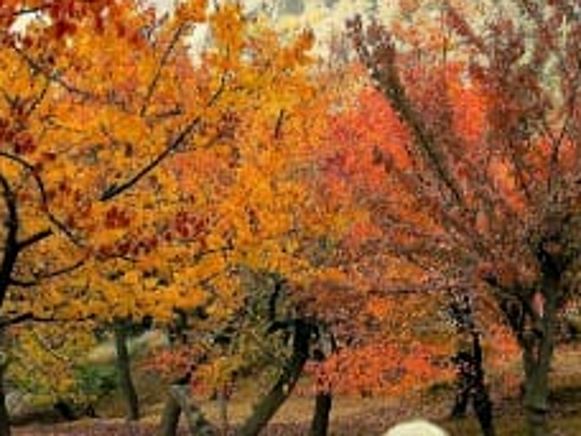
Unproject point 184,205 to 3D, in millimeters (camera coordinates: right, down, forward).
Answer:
(-1834, -228, 19456)

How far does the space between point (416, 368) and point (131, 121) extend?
21.9 metres

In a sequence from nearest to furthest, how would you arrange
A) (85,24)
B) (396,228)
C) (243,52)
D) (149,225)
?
(85,24), (243,52), (149,225), (396,228)

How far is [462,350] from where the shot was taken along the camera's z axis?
36530mm

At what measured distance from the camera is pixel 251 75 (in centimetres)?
1529

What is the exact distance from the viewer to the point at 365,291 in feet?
94.2

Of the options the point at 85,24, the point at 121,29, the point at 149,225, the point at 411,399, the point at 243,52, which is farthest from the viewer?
the point at 411,399

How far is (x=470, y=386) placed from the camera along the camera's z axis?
127 feet

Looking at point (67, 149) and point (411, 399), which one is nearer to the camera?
point (67, 149)

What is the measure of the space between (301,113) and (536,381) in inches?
320

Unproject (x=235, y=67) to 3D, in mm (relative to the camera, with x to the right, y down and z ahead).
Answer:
(-743, -2020, 15096)

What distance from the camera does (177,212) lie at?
17.7m

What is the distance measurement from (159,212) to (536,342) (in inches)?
406

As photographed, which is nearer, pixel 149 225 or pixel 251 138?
pixel 149 225

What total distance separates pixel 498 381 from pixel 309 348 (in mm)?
13810

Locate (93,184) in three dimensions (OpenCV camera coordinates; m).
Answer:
(-3.44, -0.58, 19.48)

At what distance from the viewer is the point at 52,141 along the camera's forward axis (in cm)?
1733

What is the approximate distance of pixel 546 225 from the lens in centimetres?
2193

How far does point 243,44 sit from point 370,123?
27.9 m

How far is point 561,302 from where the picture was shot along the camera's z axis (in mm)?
23659

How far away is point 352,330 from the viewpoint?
115 feet

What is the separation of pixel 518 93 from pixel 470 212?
2.51 meters

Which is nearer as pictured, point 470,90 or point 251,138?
point 251,138
